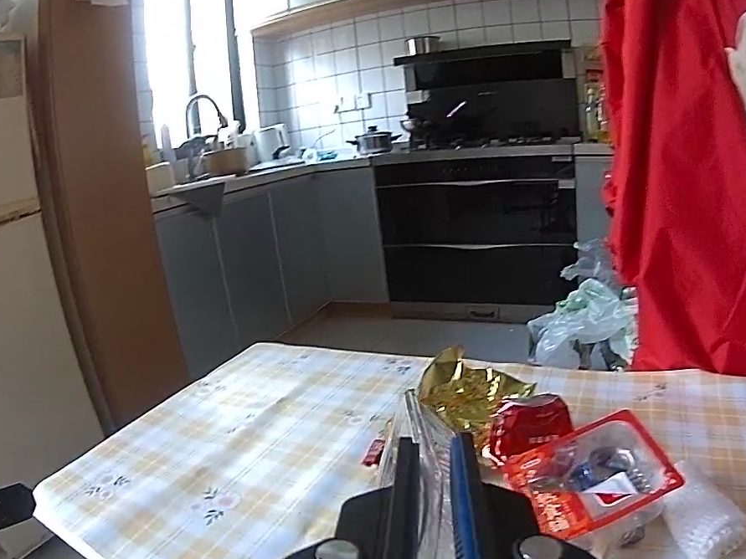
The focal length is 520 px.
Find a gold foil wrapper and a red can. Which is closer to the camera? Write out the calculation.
Gold foil wrapper: at (456, 391), depth ≈ 59.6 cm
Red can: at (526, 422), depth ≈ 54.2 cm
Depths: 54.2 < 59.6
Closer to the camera: red can
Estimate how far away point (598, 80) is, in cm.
221.9
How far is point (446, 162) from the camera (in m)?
2.163
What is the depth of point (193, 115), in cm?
222.3
